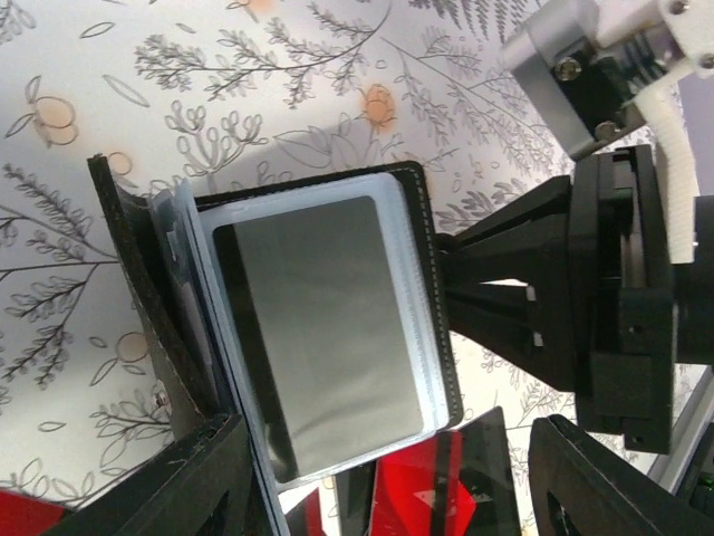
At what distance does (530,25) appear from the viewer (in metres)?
0.125

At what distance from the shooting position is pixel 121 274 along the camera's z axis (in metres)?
0.146

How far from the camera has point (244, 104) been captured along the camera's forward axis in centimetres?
17.7

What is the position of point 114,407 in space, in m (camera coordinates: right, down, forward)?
(-0.070, 0.040, 0.142)

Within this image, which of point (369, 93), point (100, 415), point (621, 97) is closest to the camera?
point (621, 97)

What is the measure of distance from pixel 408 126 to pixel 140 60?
12.0 cm

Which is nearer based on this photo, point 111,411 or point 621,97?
point 621,97

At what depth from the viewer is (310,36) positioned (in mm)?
198

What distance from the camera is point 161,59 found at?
0.521ft

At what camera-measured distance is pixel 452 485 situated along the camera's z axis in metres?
0.225

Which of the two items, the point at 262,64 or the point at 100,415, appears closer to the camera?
the point at 100,415

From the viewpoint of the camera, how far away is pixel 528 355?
0.582ft

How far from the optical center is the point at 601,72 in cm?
11.4

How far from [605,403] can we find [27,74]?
189 mm

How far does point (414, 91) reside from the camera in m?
0.235

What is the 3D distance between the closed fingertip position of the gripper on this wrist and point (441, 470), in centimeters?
14.4

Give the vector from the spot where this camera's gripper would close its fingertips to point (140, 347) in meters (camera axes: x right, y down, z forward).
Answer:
(-0.072, -0.010, 0.053)

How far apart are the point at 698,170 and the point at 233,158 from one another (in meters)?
0.669

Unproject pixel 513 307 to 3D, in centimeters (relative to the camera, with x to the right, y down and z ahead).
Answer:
(6.4, 1.6, 19.3)

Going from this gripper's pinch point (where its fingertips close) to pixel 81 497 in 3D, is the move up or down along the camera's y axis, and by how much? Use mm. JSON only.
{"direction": "down", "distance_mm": 28}

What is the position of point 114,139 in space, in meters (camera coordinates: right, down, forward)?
(-0.073, -0.039, 0.148)

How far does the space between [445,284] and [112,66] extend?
0.133 metres

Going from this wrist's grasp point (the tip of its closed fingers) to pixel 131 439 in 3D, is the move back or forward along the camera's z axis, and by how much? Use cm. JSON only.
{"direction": "forward", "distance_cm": 4.9}

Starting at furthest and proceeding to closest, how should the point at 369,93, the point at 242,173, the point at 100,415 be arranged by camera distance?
1. the point at 369,93
2. the point at 242,173
3. the point at 100,415

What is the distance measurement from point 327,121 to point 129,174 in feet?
0.269

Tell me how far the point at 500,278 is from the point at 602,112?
6.3cm

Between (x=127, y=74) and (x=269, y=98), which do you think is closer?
(x=127, y=74)
